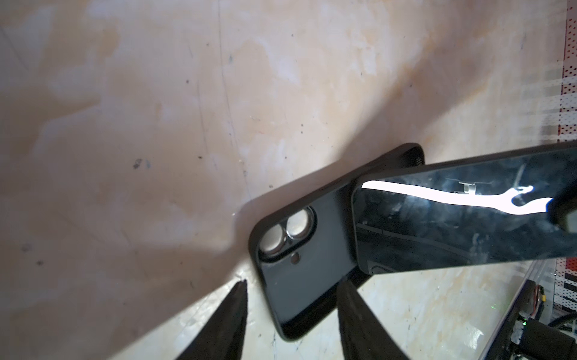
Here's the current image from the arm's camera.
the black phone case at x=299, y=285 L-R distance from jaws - 0.2 inches right
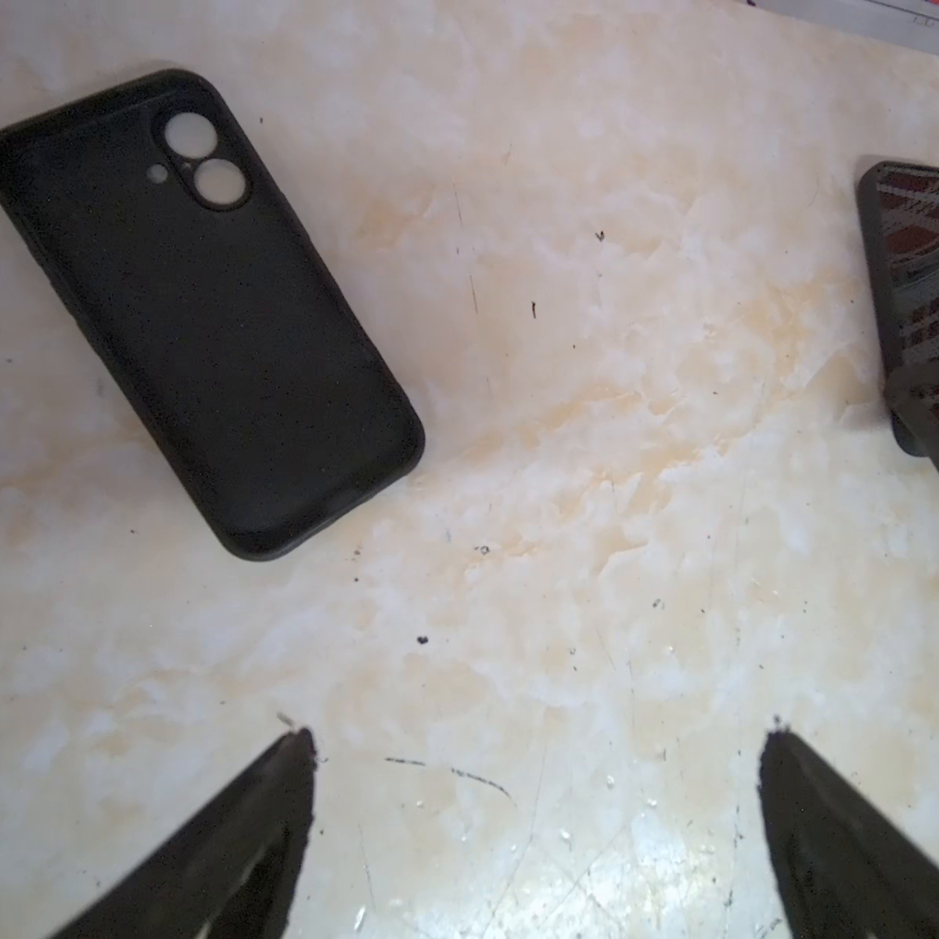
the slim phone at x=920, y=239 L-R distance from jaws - 8.5 inches right
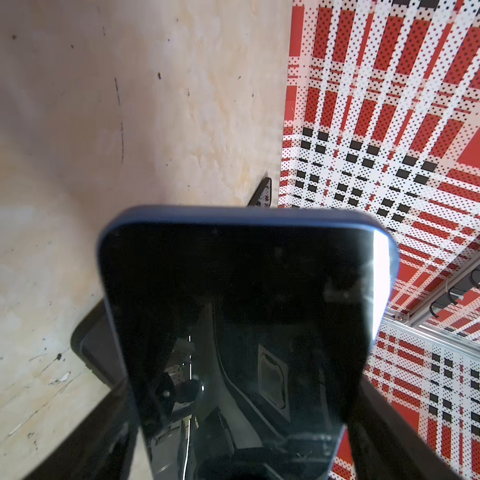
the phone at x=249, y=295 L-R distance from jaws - 0.1 inches right
